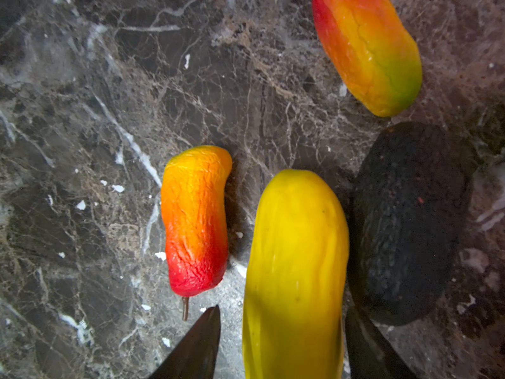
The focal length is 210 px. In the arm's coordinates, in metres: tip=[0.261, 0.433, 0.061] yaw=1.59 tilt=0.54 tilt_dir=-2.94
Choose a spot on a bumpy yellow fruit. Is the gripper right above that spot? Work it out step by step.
Bumpy yellow fruit: at (299, 254)
Going straight down, the gripper lands at: (279, 316)
Offset right in the image ≈ 0.009 m
Offset up in the image ≈ 0.026 m
Image right, in the arm's axes = (cos(yaw), sin(yaw)) = (cos(1.59), sin(1.59)) = (-0.019, 1.000)
Image up, in the arm's axes = (-sin(yaw), cos(yaw)) = (-1.000, -0.019)
Move = offset right * image right + offset up * image up = 0.009 * (-0.019, 1.000) + 0.026 * (-1.000, -0.019) = (-0.026, 0.009) m
New position = tip + move = (0.261, 0.433) + (-0.026, 0.009) = (0.235, 0.442) m
Length of the move = sqrt((-0.026)^2 + 0.009^2) = 0.028 m
Lined up (within 0.02 m)? 0.028 >= 0.02, so no
